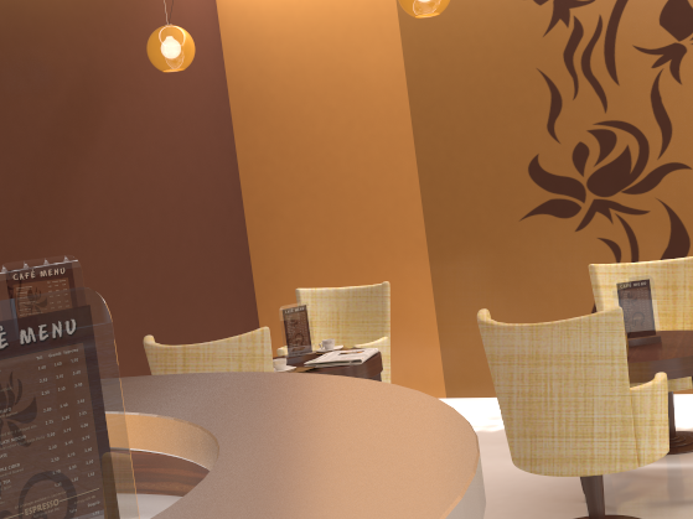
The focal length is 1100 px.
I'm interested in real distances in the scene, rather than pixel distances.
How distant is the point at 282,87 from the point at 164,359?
10.8 feet

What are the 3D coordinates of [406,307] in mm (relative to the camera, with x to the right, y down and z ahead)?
(420, 339, 7727)

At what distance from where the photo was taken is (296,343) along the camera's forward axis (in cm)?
627

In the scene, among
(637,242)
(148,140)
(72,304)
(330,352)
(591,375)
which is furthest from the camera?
(148,140)

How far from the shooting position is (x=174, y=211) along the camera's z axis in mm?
7666

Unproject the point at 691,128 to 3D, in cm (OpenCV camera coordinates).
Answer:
(208, -79, 656)

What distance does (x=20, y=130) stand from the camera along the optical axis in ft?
21.1

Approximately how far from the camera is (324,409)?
101 inches

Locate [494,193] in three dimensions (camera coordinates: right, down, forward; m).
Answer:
(0.98, -0.44, 7.28)

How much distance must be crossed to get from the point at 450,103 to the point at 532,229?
102cm

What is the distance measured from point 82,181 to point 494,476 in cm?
311

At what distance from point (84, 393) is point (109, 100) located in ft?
19.9

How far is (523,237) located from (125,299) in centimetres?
262

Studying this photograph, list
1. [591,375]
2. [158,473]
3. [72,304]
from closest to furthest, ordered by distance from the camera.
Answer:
[72,304] → [158,473] → [591,375]

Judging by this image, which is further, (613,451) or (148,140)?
(148,140)

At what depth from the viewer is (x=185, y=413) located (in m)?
2.75

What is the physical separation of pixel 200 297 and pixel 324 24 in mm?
2137

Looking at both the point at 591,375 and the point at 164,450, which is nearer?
the point at 164,450

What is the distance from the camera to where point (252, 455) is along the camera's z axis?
2183 millimetres

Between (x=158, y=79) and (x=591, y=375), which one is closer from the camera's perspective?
(x=591, y=375)

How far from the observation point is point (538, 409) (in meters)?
4.42

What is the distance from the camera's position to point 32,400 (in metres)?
1.32

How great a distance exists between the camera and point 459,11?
23.8 feet
